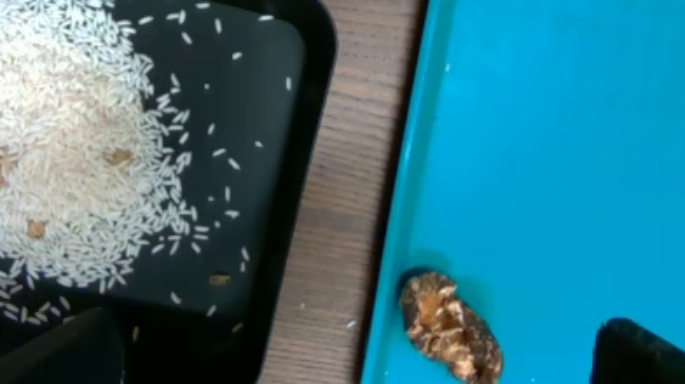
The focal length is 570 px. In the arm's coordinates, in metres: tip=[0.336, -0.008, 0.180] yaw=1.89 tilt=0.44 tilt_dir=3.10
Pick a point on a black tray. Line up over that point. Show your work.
Black tray: at (196, 353)
Where the gripper would land: (297, 195)
Gap right in the image ~ -0.047 m
Gap up in the image ~ -0.077 m
Image right, in the arm's axes = (cos(yaw), sin(yaw)) = (cos(1.89), sin(1.89)) = (-0.314, 0.949)
Image up, in the arm's axes = (-sin(yaw), cos(yaw)) = (-0.949, -0.314)
Move = gap right * image right + gap up * image up = -0.047 * (-0.314, 0.949) + (-0.077) * (-0.949, -0.314) = (0.088, -0.020) m
New position = tip + move = (0.336, -0.008) + (0.088, -0.020) = (0.424, -0.028) m
Length of the move = sqrt(0.088**2 + (-0.020)**2) = 0.090 m
Lined up already (within 0.02 m)? 0.090 >= 0.02, so no
